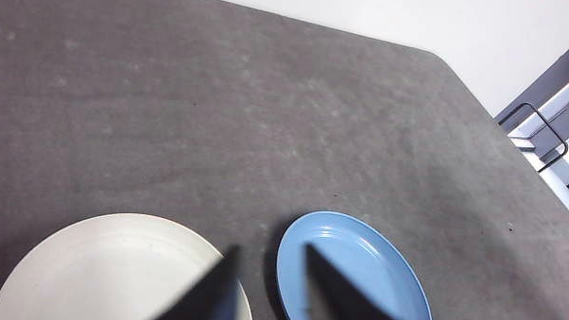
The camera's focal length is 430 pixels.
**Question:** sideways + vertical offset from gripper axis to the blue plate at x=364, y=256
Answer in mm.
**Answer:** 110 to the right, 233 down

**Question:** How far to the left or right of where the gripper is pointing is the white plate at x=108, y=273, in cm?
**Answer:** 14.5 to the left

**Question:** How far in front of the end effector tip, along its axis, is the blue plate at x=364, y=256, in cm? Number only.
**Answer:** 34.5

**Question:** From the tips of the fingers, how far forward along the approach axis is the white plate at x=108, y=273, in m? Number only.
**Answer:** 0.210

